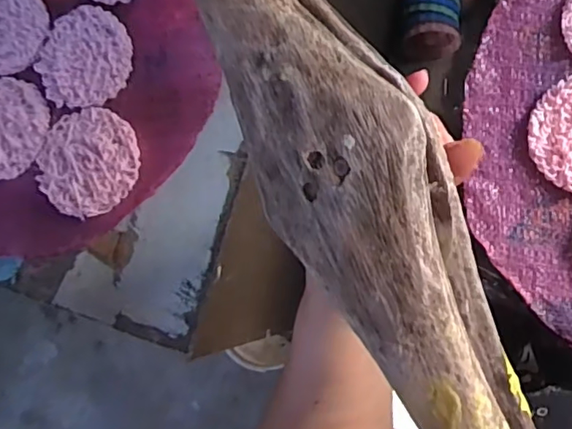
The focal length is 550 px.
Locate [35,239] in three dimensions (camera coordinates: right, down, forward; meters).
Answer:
(-0.176, 0.017, 0.455)

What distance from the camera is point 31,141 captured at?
18.46 inches

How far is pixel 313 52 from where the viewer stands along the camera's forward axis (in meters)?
0.198

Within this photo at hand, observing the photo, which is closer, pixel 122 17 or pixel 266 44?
pixel 266 44

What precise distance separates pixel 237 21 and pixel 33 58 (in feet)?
1.054

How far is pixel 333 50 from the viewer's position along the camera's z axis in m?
0.199

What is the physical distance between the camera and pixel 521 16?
0.358m

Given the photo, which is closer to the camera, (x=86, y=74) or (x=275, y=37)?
(x=275, y=37)

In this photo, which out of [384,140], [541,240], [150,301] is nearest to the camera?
[384,140]

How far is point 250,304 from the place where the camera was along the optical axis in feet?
1.545

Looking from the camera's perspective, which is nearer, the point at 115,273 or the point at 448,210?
the point at 448,210

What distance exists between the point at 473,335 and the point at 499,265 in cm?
16.6

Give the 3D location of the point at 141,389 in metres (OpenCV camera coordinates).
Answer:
(-0.350, 0.449, 1.557)

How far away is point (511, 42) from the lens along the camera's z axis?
0.359m

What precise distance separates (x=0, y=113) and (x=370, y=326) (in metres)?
0.393

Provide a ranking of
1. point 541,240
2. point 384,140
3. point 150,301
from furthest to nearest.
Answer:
point 150,301
point 541,240
point 384,140

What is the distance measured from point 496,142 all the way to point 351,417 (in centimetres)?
20.3

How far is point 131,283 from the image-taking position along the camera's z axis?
16.97 inches

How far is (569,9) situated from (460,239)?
243 millimetres

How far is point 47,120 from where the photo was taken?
0.468 metres

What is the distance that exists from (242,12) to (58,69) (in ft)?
0.983

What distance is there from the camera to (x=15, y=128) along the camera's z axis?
1.550 ft

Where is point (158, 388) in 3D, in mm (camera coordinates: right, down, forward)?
(-305, 445, 1544)
